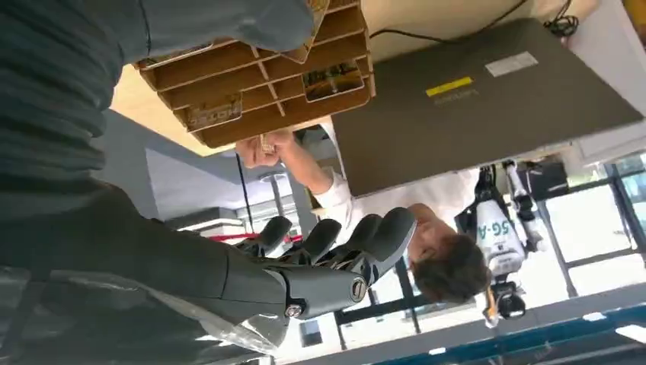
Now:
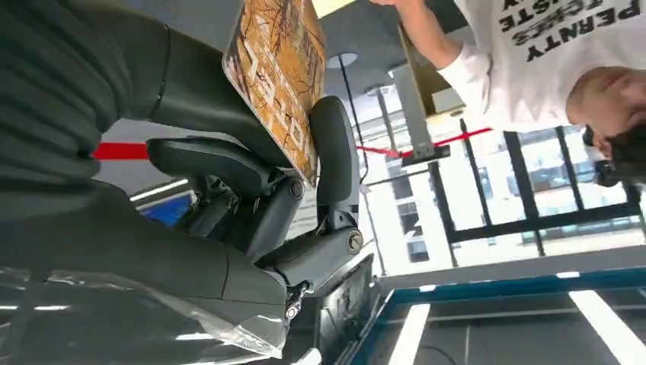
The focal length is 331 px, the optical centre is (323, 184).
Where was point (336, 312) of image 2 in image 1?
out of view
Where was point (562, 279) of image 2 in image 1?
[433, 355]
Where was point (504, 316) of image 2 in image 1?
out of view
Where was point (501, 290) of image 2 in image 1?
out of view
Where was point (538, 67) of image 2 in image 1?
[383, 197]
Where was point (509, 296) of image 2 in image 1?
out of view
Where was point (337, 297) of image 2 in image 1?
out of view
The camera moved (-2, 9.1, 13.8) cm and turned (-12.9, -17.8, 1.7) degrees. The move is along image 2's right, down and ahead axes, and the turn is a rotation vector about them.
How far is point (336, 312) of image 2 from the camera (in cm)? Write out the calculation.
Same point in image 1: out of view, so can't triangulate
Estimated depth: about 281.1 cm
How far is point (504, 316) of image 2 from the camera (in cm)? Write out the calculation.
Same point in image 1: out of view, so can't triangulate
Estimated depth: about 336.0 cm
